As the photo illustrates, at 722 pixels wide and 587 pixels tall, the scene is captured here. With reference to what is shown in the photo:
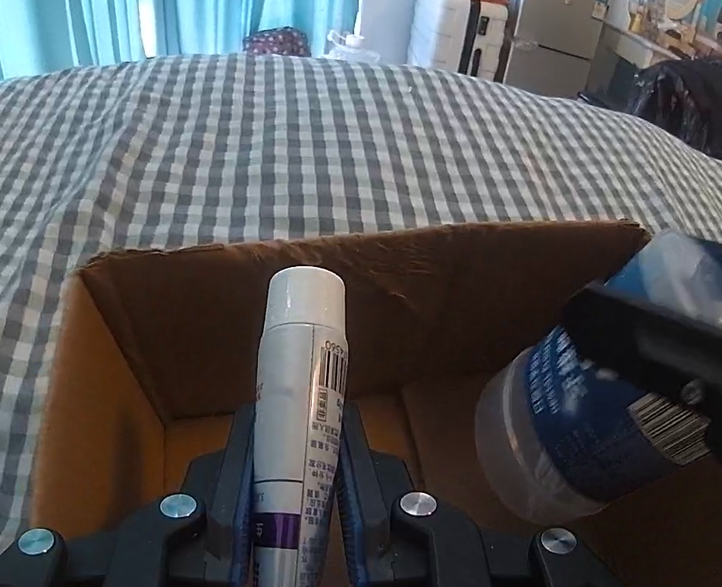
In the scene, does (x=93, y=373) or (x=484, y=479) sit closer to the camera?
(x=93, y=373)

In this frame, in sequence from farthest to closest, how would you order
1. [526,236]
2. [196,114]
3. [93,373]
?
[196,114] → [526,236] → [93,373]

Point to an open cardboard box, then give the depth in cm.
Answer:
(465,265), 16.2 cm

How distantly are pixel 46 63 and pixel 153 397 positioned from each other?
3.792 ft

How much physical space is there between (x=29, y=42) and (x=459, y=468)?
119.5cm

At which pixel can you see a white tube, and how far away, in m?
(302, 387), 0.094 m

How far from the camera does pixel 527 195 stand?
0.34 m

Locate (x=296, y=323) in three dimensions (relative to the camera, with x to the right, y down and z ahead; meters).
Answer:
(-0.014, 0.007, 0.101)

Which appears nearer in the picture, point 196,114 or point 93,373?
point 93,373

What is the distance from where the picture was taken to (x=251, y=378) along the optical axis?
183 millimetres

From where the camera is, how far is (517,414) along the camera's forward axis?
0.16 meters

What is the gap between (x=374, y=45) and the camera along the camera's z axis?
6.181ft

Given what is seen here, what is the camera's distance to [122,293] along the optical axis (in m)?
0.13

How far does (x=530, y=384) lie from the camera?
155 millimetres

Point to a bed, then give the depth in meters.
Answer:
(237, 159), 0.315 meters

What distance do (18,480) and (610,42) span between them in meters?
2.40

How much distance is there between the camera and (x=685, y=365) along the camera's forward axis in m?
0.07

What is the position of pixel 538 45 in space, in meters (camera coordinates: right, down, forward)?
(0.719, -0.948, 1.543)

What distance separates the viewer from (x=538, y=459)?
0.15m

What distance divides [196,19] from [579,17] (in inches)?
64.06
